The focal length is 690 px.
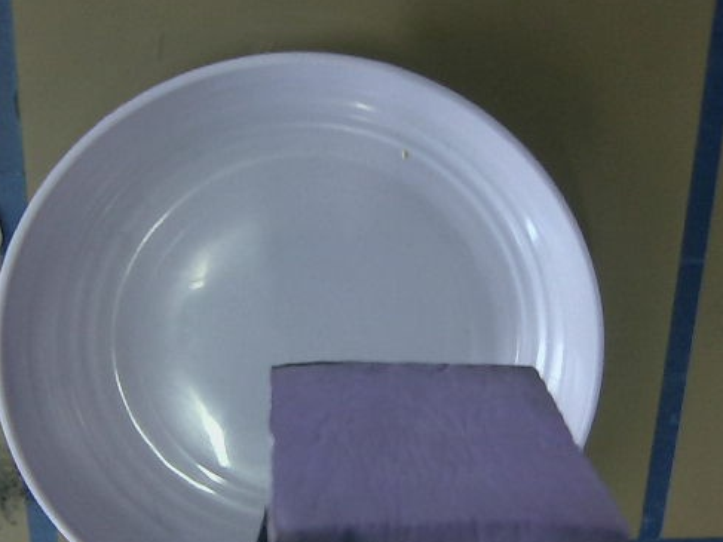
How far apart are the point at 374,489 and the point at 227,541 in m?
0.16

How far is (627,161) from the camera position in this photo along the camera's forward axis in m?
0.25

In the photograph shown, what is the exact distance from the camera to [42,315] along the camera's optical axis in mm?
223

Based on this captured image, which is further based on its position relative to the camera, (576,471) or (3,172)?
(3,172)

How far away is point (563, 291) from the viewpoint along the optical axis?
238mm

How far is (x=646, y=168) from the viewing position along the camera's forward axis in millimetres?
249

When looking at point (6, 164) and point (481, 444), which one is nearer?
point (481, 444)

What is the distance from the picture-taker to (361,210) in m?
0.24

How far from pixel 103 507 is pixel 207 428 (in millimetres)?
44

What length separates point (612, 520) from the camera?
0.12 meters

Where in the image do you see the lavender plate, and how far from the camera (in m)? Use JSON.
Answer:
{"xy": [149, 321], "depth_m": 0.240}

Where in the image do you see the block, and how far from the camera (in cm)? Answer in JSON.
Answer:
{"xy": [437, 505], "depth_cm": 11.8}

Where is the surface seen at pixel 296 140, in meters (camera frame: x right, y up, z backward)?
(-0.022, 0.043, -0.228)

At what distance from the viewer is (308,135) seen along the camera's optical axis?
22.7 centimetres

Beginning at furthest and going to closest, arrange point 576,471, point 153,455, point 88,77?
point 153,455
point 88,77
point 576,471

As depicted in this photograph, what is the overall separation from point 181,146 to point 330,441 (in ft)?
0.41

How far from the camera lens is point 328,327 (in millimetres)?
248

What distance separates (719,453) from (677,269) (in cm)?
8.2

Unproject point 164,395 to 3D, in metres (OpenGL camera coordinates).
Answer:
(-0.071, -0.045, -0.247)
